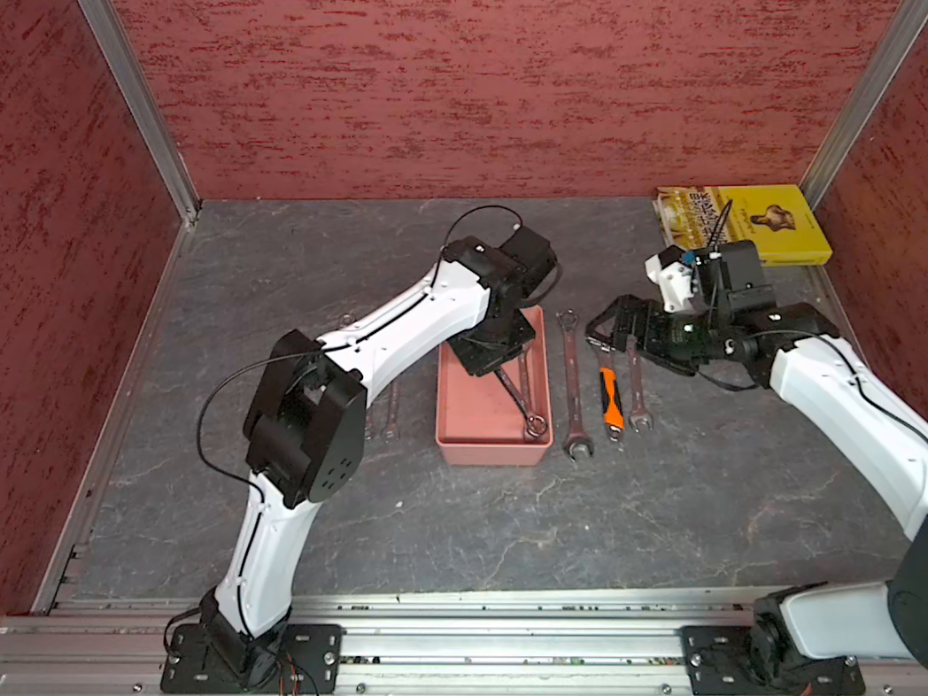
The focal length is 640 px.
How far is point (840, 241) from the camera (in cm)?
115.5
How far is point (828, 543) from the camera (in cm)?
84.8
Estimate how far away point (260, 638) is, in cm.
63.9
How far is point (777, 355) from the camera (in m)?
0.581
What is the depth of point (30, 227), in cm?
82.1
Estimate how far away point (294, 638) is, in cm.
76.5
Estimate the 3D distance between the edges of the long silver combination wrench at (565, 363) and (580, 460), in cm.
15.3
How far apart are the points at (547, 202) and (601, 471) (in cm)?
53.3
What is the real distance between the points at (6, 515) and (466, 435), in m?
0.585
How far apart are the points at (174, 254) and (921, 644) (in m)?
1.202
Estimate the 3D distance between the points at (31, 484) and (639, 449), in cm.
81.8
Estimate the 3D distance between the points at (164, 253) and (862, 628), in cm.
116.6
